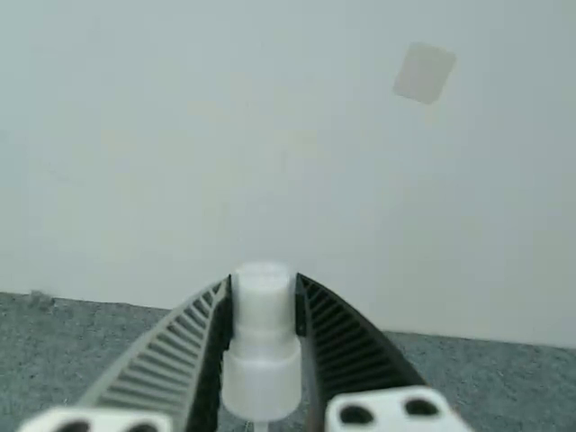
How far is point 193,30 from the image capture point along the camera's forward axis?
41.5cm

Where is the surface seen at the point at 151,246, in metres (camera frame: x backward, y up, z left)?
(-0.527, -0.033, 0.176)

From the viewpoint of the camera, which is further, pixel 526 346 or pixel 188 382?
pixel 526 346

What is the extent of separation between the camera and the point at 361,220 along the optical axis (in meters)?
0.541

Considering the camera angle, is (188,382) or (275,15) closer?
(188,382)

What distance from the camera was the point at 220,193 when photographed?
1.652 feet

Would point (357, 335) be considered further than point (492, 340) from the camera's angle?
No

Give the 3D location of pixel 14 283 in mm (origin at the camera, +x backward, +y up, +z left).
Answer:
(-523, -81, 351)

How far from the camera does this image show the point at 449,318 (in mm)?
630

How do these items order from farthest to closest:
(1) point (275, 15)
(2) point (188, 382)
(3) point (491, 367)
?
(3) point (491, 367) > (1) point (275, 15) > (2) point (188, 382)

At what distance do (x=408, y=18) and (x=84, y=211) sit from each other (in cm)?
42.9

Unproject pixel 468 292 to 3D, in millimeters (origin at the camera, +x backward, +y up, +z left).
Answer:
(-610, -108, -271)

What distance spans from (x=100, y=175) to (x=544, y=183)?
560 mm

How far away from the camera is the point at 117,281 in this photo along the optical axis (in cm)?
54.1

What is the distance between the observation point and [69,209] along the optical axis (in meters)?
0.493

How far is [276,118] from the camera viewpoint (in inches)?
18.43

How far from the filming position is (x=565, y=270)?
1.967 ft

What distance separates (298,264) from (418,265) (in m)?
0.174

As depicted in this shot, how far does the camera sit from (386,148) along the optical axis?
1.630ft

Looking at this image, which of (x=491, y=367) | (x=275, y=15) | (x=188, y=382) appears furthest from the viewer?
(x=491, y=367)

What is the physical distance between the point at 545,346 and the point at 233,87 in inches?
24.38

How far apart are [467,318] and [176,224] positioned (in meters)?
0.460

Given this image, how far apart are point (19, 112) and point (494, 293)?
66.6 cm
